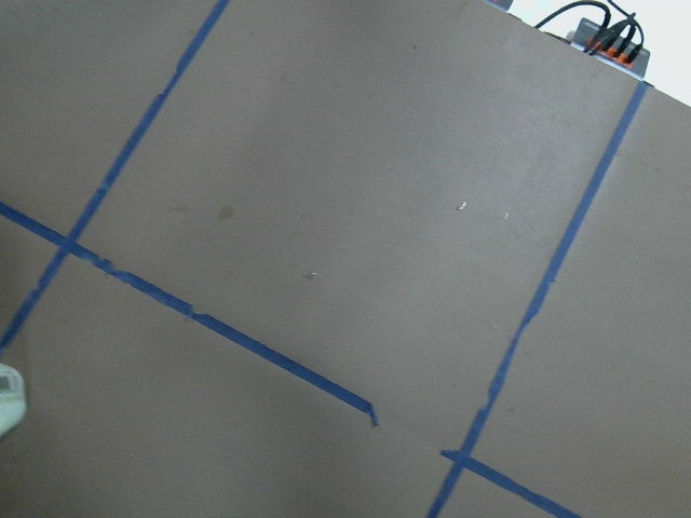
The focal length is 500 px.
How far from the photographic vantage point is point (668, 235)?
465 mm

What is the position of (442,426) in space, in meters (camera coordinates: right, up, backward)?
(0.082, -0.146, -0.430)

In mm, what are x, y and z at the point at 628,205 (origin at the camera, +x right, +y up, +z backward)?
(265, 49, -468)

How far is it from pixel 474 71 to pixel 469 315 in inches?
9.27

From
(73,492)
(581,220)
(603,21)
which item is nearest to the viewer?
(73,492)

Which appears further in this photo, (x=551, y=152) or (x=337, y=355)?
(x=551, y=152)

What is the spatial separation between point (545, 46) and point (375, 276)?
0.934ft

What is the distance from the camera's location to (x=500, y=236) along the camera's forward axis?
18.06 inches

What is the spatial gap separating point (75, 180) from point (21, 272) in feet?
0.305

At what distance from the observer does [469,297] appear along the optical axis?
17.67 inches

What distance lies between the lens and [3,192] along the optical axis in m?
0.448

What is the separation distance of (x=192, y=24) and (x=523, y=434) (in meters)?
0.486

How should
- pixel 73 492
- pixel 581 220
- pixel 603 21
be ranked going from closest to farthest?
pixel 73 492
pixel 581 220
pixel 603 21

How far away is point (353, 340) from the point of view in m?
0.439

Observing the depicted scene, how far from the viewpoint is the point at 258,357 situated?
434 mm

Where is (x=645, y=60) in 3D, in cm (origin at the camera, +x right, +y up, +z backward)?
(33.5, 22.1, -55.9)

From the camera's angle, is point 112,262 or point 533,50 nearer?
point 112,262

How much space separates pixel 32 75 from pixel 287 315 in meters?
0.331

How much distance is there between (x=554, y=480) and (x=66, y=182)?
1.653ft

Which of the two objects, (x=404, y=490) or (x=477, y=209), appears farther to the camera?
(x=477, y=209)

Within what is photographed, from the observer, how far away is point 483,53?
1.597ft

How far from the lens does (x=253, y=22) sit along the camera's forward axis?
48.4 cm

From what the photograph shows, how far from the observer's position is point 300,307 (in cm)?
44.2
